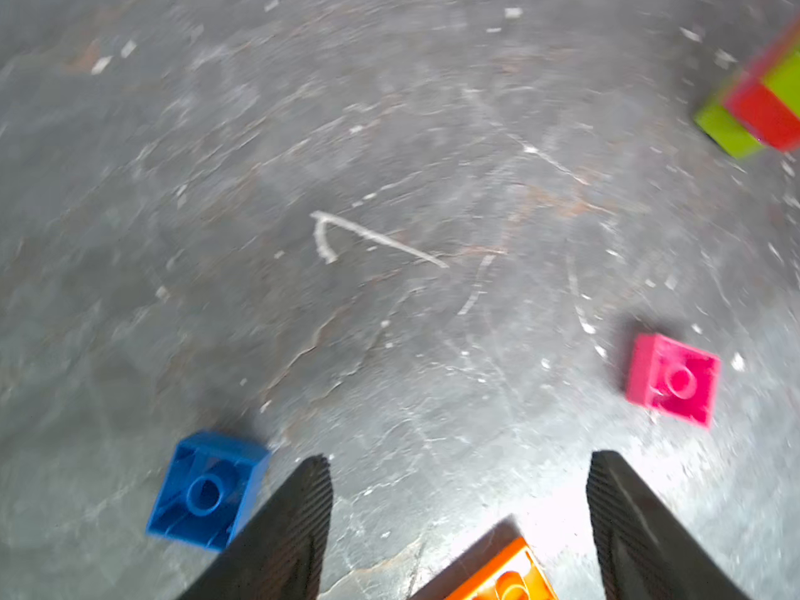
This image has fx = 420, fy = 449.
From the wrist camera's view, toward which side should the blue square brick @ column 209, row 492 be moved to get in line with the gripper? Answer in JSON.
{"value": "right"}
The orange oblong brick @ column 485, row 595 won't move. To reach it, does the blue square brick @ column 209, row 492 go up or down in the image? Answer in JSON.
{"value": "down"}
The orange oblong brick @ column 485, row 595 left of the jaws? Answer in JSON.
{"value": false}
